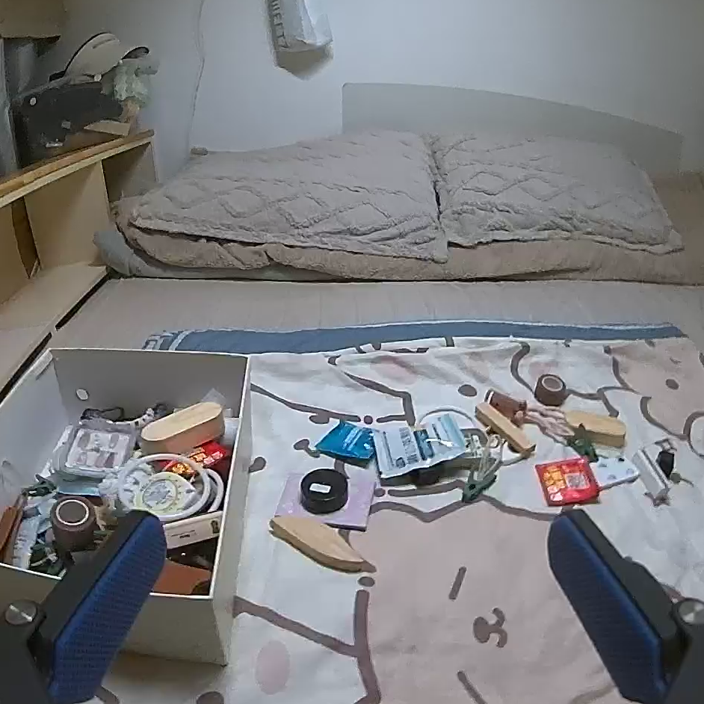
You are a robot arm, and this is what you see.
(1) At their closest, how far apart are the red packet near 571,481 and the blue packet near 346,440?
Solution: Roughly 7.5 inches.
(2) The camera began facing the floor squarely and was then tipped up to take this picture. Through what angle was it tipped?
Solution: Roughly 59°.
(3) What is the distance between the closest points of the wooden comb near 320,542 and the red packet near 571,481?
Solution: Roughly 8.4 inches.
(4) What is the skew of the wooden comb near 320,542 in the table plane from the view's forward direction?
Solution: Roughly 53°.
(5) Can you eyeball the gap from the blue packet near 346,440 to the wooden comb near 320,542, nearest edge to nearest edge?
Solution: Roughly 3.8 inches.
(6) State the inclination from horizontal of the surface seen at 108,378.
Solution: Roughly 87°.
